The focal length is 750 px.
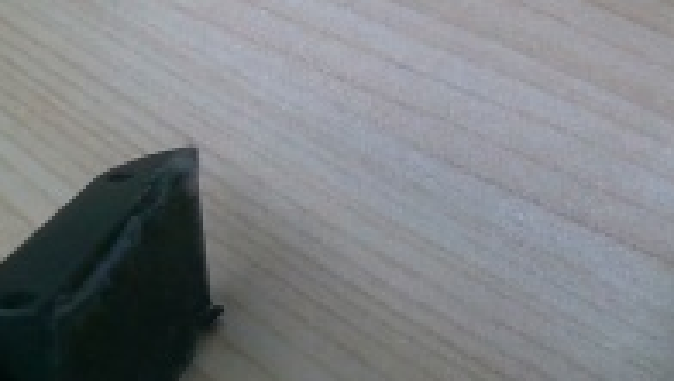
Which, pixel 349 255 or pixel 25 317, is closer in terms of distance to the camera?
pixel 25 317

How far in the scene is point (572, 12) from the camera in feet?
0.474

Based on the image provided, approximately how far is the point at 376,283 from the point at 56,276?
6.7cm

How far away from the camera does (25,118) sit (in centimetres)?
15.0

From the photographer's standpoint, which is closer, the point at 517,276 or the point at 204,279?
the point at 204,279

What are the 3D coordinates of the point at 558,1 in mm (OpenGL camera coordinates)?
(45, 38, -146)

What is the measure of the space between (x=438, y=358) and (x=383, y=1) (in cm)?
7.2

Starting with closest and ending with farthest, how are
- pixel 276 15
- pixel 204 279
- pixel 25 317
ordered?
pixel 25 317
pixel 204 279
pixel 276 15

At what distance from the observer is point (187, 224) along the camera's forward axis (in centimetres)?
9.6

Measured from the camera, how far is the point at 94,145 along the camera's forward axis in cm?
14.7

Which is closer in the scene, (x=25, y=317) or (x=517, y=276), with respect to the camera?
(x=25, y=317)

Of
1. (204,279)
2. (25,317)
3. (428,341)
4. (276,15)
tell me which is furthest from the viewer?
(276,15)

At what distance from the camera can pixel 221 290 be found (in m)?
0.134

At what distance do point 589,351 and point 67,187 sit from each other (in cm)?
9.8

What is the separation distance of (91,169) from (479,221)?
7.3 centimetres

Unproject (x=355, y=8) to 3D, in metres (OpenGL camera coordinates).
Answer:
(0.004, 0.037, -0.151)

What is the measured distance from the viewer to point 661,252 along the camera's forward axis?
124 millimetres

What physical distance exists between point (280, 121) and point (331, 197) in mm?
19

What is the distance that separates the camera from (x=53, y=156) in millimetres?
147

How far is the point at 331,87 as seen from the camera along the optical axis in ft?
0.475

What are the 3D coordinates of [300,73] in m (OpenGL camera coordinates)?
(-0.007, 0.023, -0.147)

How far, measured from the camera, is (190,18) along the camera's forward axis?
0.155 m
